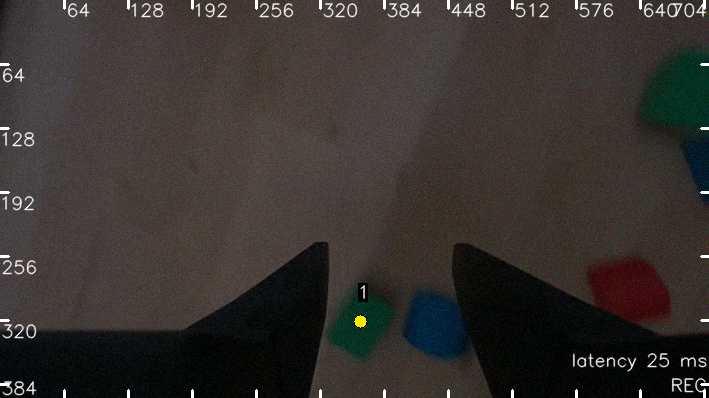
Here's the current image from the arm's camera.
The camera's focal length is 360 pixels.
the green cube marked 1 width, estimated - 1.1 inches.
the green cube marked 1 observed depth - 8.3 inches.
